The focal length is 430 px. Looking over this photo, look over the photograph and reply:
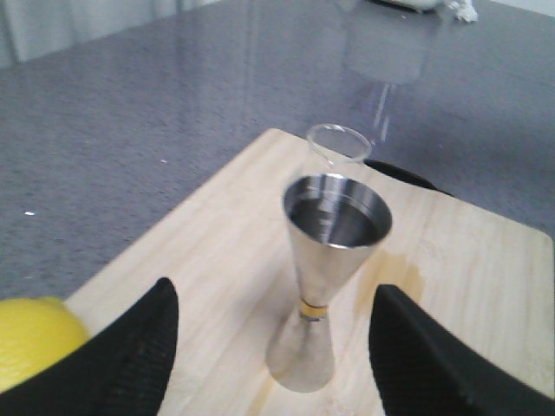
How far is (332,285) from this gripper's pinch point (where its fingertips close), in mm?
81

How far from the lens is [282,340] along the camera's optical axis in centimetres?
25.6

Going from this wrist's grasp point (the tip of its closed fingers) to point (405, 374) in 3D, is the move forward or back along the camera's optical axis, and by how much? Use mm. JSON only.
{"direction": "back", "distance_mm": 26}

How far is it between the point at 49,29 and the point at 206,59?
202mm

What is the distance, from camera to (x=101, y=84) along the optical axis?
516 mm

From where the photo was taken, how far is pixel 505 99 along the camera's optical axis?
0.663 m

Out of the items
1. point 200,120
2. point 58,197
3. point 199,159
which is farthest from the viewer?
point 200,120

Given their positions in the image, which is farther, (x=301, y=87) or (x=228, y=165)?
(x=301, y=87)

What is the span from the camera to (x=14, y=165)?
1.239 feet

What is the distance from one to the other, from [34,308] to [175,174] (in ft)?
0.720

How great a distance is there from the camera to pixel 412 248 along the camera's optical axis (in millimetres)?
340

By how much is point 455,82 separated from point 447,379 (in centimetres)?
69.9

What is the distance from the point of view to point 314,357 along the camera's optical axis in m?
0.250

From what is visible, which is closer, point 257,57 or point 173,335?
point 173,335

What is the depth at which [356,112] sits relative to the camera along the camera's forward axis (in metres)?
0.559

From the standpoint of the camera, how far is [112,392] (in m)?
0.069

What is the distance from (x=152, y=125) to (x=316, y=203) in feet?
1.024

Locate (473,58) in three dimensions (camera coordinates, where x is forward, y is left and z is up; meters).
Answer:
(0.795, -0.361, 0.244)

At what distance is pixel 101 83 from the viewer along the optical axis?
51.8 cm

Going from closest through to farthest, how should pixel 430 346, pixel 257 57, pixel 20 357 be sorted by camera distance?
1. pixel 430 346
2. pixel 20 357
3. pixel 257 57

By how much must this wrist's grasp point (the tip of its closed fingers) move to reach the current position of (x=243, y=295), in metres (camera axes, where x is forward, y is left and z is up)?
(0.166, 0.023, -0.036)

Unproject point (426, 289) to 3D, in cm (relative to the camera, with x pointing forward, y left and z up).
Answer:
(30.7, -10.6, -7.1)

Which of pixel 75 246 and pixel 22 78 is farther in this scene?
pixel 22 78

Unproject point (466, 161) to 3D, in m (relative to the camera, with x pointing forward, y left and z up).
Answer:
(0.499, -0.218, 0.034)

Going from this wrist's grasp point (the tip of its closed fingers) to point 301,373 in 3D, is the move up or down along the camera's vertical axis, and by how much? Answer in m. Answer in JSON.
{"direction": "down", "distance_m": 0.071}

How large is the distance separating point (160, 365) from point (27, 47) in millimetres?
564

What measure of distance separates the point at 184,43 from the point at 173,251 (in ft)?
1.475
